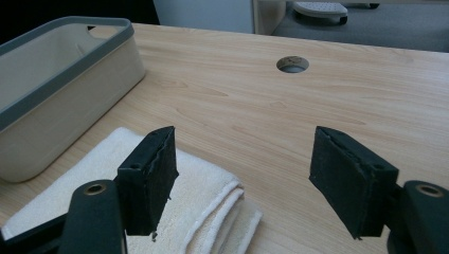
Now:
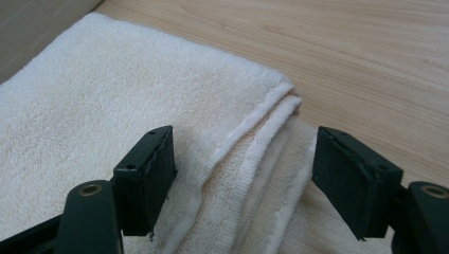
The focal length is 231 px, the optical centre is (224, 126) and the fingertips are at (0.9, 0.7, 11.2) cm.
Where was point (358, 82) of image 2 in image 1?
[291, 169]
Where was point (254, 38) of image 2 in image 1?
[226, 135]
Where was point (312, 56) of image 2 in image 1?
[264, 150]
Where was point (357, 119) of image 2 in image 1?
[289, 196]
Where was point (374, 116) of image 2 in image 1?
[300, 194]
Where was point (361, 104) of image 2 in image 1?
[292, 185]
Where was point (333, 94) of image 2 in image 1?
[275, 178]
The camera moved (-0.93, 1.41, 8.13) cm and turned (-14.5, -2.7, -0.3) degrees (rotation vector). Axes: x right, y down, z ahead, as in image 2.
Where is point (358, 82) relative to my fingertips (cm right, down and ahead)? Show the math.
Match in image 1: (291, 169)
Lens distortion: small
Corrected for the turn = (291, 169) rotated by (14.5, 2.7, 0.3) degrees = (302, 111)
Disparity in x = 302 - 358 = -56 px
Pixels from centre = 302 - 224 = 78 px
Depth = (focal length * move right - pixels from centre * move ahead) / disparity = (231 * (-0.93) - 78 * 8.13) / (-56) = (-214.83 - 634.14) / (-56) = -848.97 / (-56) = 15.2 cm
Right of the camera = (x - centre x) * depth / focal length = (358 - 224) * 15.2 / 231 = 8.8 cm
Down from the camera = (y - centre y) * depth / focal length = (82 - 126) * 15.2 / 231 = -2.9 cm
Offset = (right, down, depth) - fingertips = (8.8, -2.9, 15.2) - (0.9, 0.7, 11.2) = (7.9, -3.6, 4.0) cm
Would the fingertips close on that exact spot? no
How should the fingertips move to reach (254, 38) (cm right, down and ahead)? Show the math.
Match in image 1: (226, 135)
Lens distortion: small
Corrected for the turn = (226, 135) rotated by (14.5, 2.7, 0.3) degrees = (237, 76)
Disparity in y = 76 - 38 = 38 px
Pixels from centre = 76 - 126 = -50 px
Depth = (focal length * move down - pixels from centre * move ahead) / disparity = (231 * 1.41 - (-50) * 8.13) / 38 = (325.71 - (-406.5)) / 38 = 732.21 / 38 = 19.3 cm
Right of the camera = (x - centre x) * depth / focal length = (254 - 224) * 19.3 / 231 = 2.5 cm
Down from the camera = (y - centre y) * depth / focal length = (38 - 126) * 19.3 / 231 = -7.4 cm
Offset = (right, down, depth) - fingertips = (2.5, -7.4, 19.3) - (0.9, 0.7, 11.2) = (1.6, -8.1, 8.1) cm
Would the fingertips close on that exact spot? no
